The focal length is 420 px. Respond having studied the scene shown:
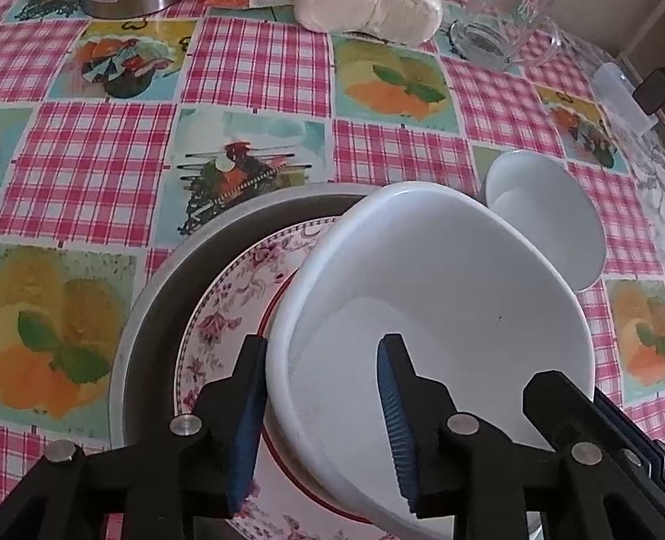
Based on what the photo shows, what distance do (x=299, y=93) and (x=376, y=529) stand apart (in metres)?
0.314

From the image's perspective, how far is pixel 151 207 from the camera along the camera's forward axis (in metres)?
0.257

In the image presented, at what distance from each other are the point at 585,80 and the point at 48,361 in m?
0.660

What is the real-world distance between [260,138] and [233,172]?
0.123 ft

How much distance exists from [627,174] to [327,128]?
36.7cm

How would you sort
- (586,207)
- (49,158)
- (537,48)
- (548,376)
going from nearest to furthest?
(548,376), (49,158), (586,207), (537,48)

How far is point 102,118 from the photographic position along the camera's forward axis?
274 millimetres

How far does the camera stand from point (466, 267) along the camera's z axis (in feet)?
0.501

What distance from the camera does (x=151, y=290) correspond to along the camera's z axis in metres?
0.182

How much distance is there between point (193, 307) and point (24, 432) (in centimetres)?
13.9

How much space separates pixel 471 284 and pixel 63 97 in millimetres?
333

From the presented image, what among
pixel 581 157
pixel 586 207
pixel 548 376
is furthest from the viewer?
pixel 581 157

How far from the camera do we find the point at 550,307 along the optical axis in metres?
0.145

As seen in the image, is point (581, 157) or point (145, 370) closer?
point (145, 370)

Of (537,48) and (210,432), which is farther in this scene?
(537,48)

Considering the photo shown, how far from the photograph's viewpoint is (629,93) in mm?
450

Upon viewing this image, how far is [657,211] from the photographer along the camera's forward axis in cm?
39.7

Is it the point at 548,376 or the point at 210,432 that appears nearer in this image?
the point at 210,432

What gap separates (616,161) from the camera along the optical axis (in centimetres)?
40.1

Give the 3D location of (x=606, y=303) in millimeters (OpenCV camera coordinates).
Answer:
(245, 34, 318)

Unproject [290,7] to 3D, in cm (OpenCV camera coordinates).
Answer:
(-4.2, -27.2, 37.4)

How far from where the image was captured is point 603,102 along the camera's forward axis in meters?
0.457

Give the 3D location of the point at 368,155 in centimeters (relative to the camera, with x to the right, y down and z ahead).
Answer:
(2.8, -8.9, 31.6)
